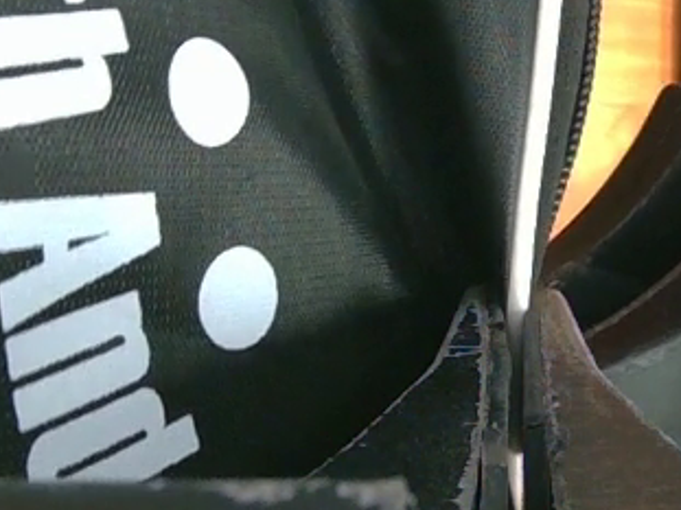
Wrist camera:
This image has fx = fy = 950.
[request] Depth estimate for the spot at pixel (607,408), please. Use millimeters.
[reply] ~94 millimeters
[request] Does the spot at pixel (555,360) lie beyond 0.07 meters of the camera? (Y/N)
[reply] Y
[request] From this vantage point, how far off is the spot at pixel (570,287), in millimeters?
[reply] ~188 millimeters
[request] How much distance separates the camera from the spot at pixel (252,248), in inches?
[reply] ~5.3 inches
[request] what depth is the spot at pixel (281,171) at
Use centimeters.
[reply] ~13.5 centimeters
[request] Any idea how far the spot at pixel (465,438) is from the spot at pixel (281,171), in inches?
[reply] ~2.3 inches
